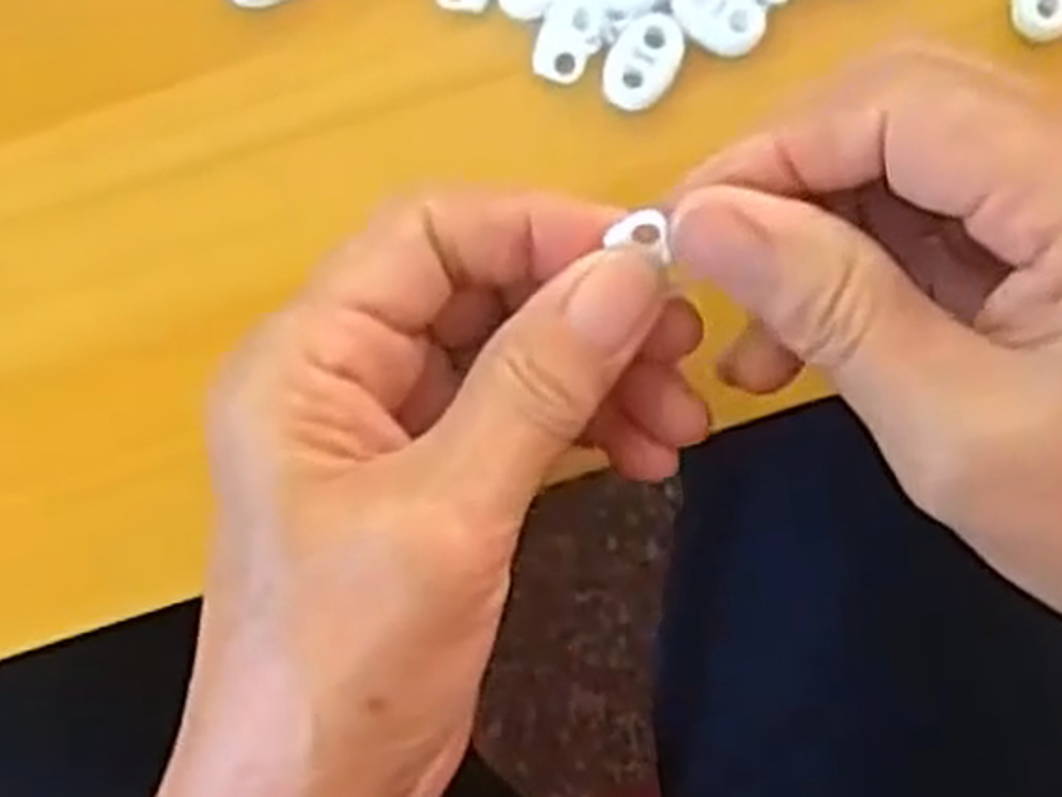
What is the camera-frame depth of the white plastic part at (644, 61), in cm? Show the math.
Opposite edges: (645, 13), (645, 110)
Physical size across the view: about 2.2 cm
Size in the image = 110 - 13 = 97 px
Focal length: about 1330 px
Distance from the camera = focal length * physical size / size in the image = 1330 * 2.2 / 97 = 30.2 cm
